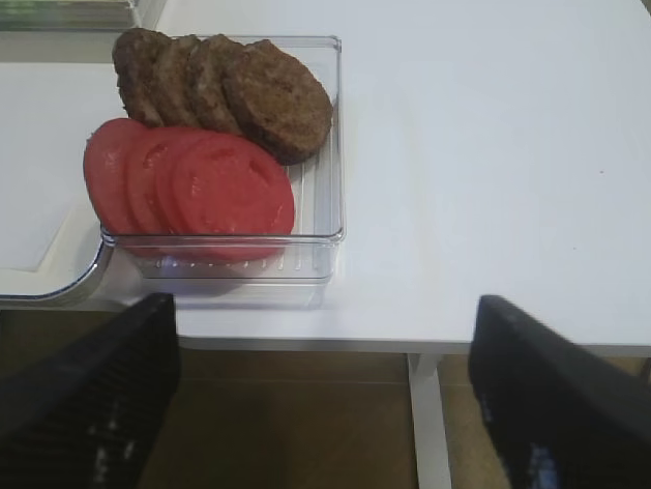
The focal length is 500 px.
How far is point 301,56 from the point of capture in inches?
15.03

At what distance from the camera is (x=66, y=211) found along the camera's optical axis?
1.119ft

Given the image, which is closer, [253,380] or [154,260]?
[154,260]

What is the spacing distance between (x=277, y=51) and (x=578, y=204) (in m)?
0.242

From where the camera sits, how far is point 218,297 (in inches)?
12.11

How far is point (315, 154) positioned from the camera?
14.55 inches

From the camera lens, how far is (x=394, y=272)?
0.322m

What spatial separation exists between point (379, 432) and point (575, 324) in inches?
30.89

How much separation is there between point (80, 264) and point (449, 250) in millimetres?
234

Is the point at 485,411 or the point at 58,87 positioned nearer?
the point at 485,411

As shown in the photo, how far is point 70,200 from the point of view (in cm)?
34.7

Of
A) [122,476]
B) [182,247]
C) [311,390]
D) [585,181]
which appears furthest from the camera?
[311,390]

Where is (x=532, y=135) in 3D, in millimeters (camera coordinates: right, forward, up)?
(164, 399, 87)

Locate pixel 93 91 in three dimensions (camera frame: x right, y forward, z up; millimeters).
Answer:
(-189, 413, 125)

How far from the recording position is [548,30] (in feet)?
1.600

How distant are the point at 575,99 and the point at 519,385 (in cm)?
40.0

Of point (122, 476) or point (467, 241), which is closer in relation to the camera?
point (122, 476)

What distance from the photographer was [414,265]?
1.066ft

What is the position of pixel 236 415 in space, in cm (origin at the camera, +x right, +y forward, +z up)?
(-17.9, 103.4, -34.4)

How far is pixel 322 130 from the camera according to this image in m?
0.363

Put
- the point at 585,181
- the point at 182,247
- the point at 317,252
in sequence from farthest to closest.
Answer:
the point at 585,181 → the point at 317,252 → the point at 182,247

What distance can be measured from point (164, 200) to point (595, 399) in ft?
0.817

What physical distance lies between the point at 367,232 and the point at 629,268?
0.169 meters
